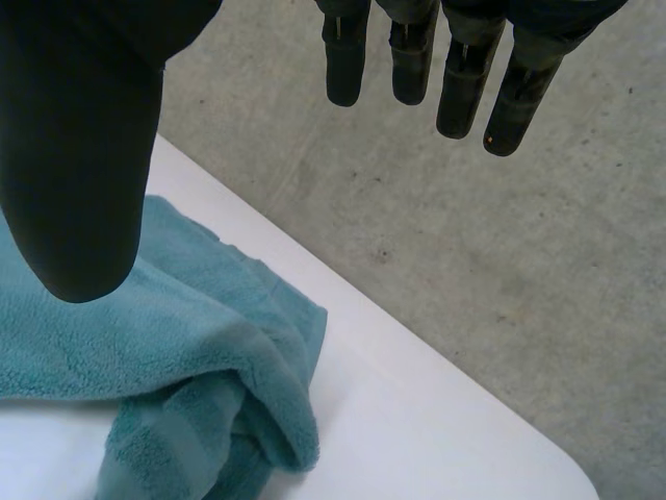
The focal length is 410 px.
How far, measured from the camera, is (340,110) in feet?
2.13

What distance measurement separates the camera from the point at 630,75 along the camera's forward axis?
51.0 cm

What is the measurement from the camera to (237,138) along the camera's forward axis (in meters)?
0.72

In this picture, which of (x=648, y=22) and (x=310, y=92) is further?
(x=310, y=92)

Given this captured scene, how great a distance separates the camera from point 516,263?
59.9 cm

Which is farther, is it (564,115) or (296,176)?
(296,176)

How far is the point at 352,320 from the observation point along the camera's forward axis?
625mm

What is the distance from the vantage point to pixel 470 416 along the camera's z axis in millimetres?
585

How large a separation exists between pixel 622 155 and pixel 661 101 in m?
0.07

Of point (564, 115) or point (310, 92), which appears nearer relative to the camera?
point (564, 115)

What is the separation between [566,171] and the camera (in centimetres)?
55.4

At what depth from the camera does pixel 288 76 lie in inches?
26.33

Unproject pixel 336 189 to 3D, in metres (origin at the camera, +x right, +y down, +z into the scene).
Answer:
(0.012, -0.094, 0.675)

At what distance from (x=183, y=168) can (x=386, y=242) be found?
0.38 m

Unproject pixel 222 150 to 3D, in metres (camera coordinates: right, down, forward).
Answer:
(-0.192, -0.172, 0.736)

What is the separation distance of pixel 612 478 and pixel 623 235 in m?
0.37

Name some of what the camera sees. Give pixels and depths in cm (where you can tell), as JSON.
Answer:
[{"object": "towel", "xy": [126, 345]}, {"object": "table", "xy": [416, 418], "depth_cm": 53.5}]

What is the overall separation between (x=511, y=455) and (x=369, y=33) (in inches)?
25.24
